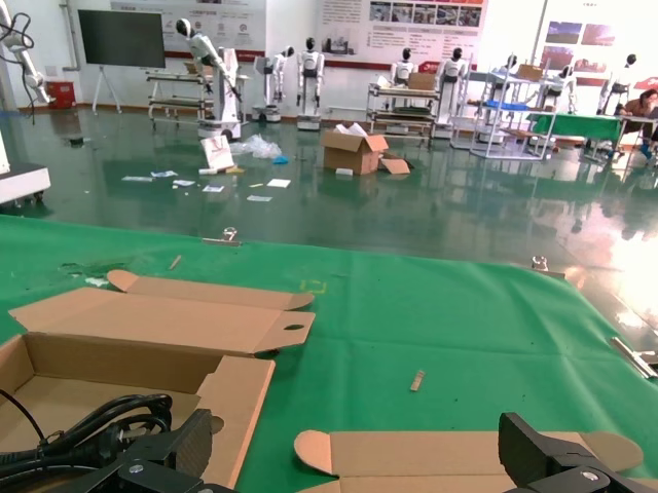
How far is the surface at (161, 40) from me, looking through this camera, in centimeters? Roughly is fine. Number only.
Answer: 541
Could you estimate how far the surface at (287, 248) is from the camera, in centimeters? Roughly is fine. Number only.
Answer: 76
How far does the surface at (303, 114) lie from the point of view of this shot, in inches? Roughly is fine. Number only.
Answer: 228
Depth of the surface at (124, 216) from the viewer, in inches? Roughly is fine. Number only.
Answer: 111
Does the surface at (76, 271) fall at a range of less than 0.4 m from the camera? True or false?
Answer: False
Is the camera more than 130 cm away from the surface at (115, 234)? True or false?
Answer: False
